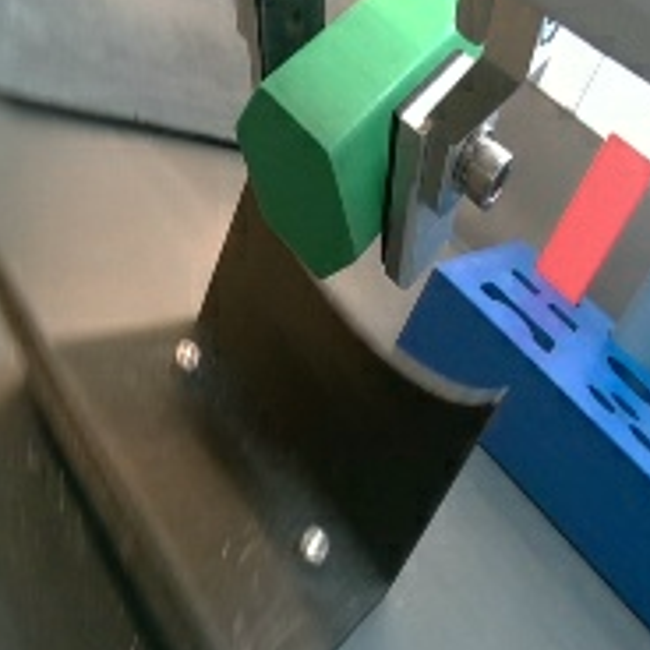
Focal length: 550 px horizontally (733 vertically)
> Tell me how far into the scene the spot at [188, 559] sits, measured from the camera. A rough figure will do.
Roughly 0.17 m from the viewpoint.
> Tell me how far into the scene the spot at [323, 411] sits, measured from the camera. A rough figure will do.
Roughly 0.21 m from the viewpoint.
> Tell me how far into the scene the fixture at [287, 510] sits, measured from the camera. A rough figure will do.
Roughly 0.20 m from the viewpoint.
